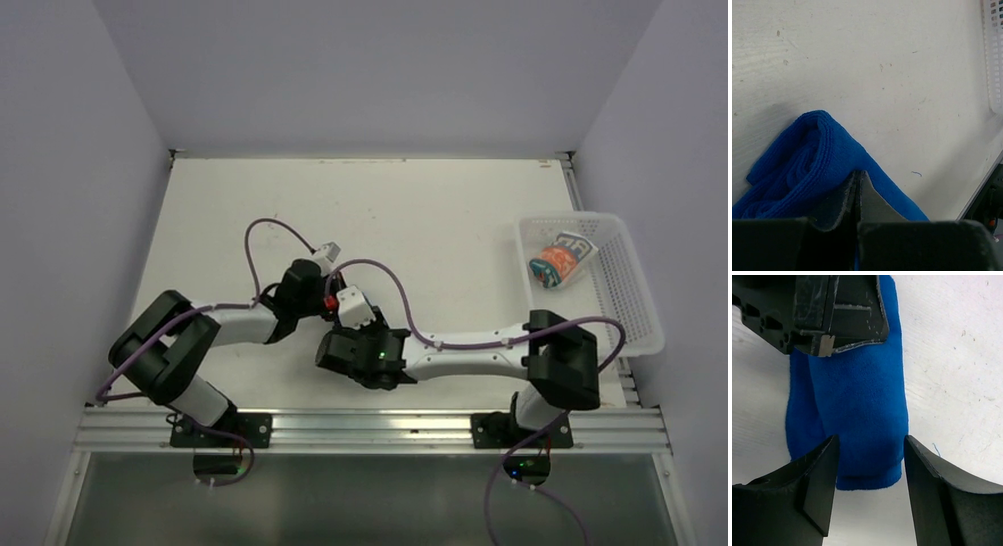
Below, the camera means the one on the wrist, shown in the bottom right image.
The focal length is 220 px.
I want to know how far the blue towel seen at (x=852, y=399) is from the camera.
15.7cm
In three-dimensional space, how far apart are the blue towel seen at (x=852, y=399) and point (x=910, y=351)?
10.4cm
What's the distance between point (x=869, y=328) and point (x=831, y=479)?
9.9cm
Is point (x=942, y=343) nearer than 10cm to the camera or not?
Nope
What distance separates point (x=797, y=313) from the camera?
7.9cm
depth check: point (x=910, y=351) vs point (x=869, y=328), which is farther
Point (x=910, y=351)
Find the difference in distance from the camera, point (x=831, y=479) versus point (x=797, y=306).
4.2cm
